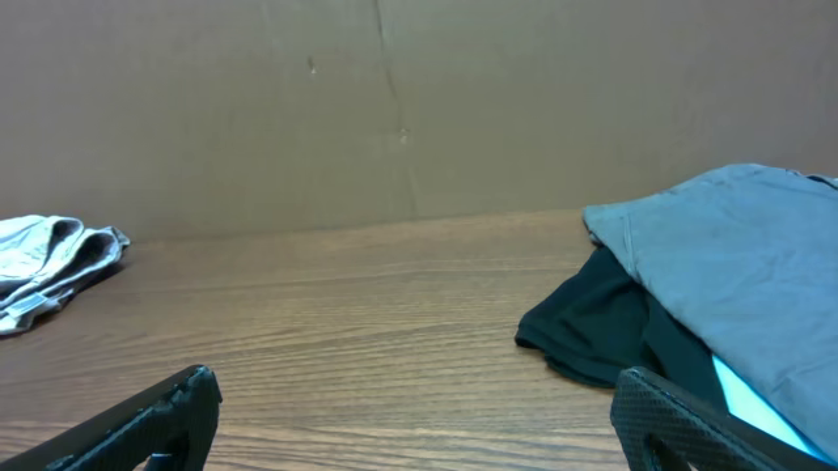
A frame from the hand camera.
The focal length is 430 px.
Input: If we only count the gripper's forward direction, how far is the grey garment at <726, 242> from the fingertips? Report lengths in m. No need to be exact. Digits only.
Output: 0.28
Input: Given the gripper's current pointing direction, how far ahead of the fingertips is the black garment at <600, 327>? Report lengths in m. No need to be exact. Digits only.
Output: 0.21
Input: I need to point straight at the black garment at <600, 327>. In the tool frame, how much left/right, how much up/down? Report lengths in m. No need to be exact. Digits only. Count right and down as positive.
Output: 0.15, 0.14
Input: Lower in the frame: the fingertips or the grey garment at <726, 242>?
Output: the fingertips
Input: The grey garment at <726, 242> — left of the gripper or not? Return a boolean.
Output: false
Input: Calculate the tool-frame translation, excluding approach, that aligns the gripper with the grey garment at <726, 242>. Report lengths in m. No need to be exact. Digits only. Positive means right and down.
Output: 0.29, 0.10
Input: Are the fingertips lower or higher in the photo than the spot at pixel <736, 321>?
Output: lower
